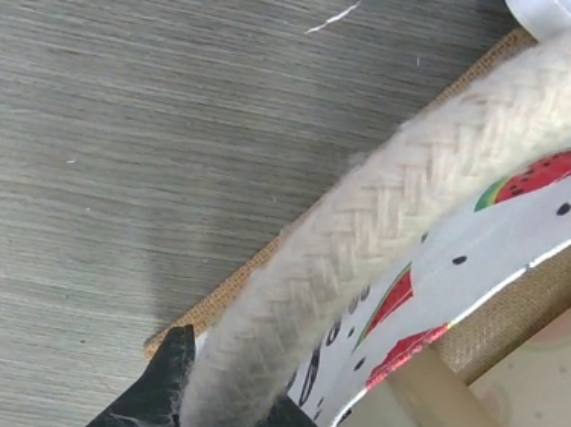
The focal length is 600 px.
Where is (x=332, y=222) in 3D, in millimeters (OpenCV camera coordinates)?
(5, 1, 65)

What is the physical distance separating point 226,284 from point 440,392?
4.18 inches

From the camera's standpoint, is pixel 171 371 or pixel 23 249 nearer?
pixel 171 371

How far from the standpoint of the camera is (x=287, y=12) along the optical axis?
0.845 feet

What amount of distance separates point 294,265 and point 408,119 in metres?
0.22

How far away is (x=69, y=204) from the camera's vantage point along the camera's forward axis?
259mm

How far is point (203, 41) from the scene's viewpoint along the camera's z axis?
25.4 centimetres

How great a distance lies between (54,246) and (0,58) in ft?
0.27

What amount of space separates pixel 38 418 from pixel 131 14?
0.20m

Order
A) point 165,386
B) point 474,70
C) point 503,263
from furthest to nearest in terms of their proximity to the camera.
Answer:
point 474,70
point 503,263
point 165,386

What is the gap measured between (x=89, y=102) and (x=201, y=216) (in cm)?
6.9

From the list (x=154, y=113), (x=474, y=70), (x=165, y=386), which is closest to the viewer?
(x=165, y=386)

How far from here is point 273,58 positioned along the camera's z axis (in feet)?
0.85

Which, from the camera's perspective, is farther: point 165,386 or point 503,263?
point 503,263

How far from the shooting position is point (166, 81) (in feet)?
0.84

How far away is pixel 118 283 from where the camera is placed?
10.65 inches

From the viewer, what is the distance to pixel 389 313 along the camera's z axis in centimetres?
16.0

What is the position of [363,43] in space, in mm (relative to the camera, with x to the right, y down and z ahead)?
(32, -71, 266)

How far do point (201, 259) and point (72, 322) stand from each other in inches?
2.72

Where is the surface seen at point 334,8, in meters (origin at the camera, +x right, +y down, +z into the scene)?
(0.019, -0.085, 0.261)

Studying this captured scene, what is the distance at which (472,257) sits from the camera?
0.15 metres

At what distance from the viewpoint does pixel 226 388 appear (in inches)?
2.86

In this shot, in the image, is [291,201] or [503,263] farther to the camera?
[291,201]
